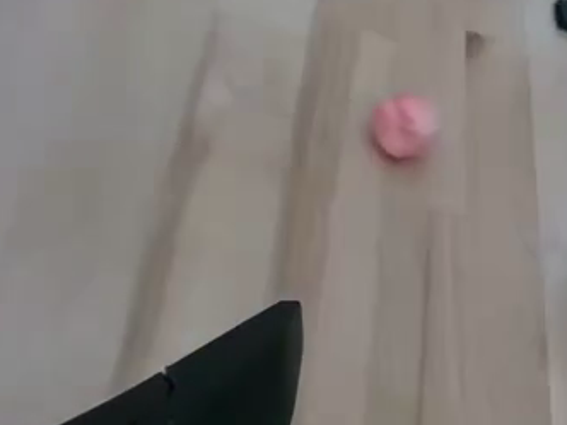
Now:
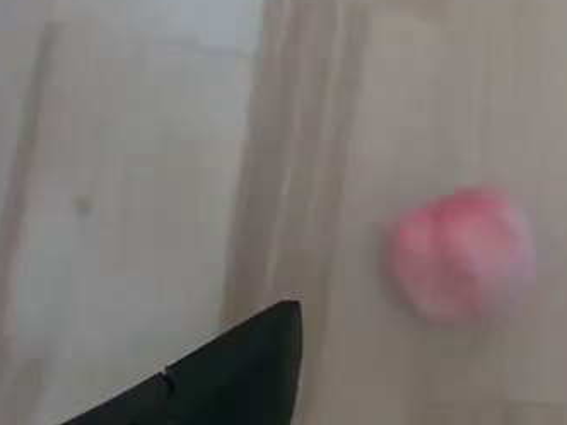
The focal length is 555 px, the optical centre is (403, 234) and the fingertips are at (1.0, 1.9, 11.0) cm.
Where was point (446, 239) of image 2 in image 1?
[403, 107]
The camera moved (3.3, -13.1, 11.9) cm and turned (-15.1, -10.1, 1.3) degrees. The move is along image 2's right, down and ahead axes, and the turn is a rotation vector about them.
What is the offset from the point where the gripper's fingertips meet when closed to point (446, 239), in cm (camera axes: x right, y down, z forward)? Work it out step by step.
Same point in image 1: (403, 107)
Lens distortion: small
Corrected for the turn = (403, 107) rotated by (15.1, 10.1, -1.3) degrees = (503, -66)
Disparity in y = -66 - 239 = -305 px
Pixels from centre = -66 - 234 = -300 px
Depth = (focal length * move down - pixels from centre * move ahead) / disparity = (555 * (-13.1) - (-300) * 11.9) / (-305) = (-7270.5 - (-3570)) / (-305) = -3700.5 / (-305) = 12.1 cm
Right of the camera = (x - centre x) * depth / focal length = (446 - 403) * 12.1 / 555 = 0.9 cm
Down from the camera = (y - centre y) * depth / focal length = (239 - 234) * 12.1 / 555 = 0.1 cm
Offset = (right, down, depth) - fingertips = (0.9, 0.1, 12.1) - (1.0, 1.9, 11.0) = (-0.1, -1.8, 1.1) cm
Between the fingers? no
